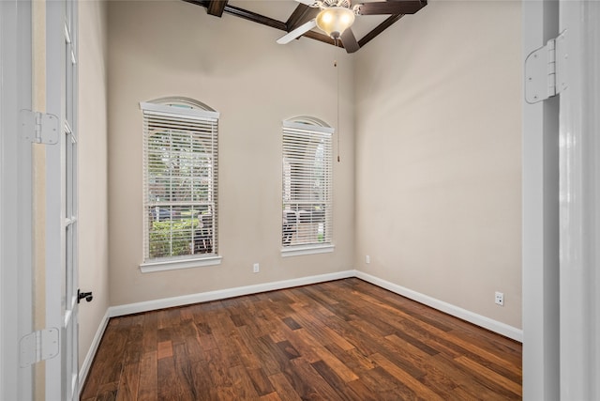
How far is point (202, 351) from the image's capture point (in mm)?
2377

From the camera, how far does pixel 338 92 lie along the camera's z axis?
14.6 feet

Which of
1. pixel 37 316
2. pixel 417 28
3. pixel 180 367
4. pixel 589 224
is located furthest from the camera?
pixel 417 28

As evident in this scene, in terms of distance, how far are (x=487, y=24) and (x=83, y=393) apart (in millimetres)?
4434

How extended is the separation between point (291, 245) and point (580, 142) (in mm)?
3734

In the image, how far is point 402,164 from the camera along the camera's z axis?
12.1 feet

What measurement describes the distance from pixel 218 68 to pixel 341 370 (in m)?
3.53

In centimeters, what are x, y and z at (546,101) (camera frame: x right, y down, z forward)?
(48, -19, 56)

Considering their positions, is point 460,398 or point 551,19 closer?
point 551,19

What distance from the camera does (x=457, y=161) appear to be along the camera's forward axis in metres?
3.01

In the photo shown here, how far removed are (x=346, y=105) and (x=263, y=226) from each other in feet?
7.58

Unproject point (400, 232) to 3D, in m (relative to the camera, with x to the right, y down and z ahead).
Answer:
(1.31, 0.41, 3.72)

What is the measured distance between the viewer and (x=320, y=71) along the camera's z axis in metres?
4.30

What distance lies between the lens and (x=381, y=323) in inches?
113

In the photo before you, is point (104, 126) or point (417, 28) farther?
point (417, 28)

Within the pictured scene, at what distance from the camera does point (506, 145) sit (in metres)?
2.60

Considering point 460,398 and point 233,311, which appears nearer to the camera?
point 460,398

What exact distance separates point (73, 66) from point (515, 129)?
3245 mm

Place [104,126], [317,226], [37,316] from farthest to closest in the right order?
1. [317,226]
2. [104,126]
3. [37,316]

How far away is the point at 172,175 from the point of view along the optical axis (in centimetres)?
336

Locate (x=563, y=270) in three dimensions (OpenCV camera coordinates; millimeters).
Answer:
(482, 128, 523)

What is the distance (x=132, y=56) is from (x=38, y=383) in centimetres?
327

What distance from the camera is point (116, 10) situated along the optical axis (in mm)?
3088
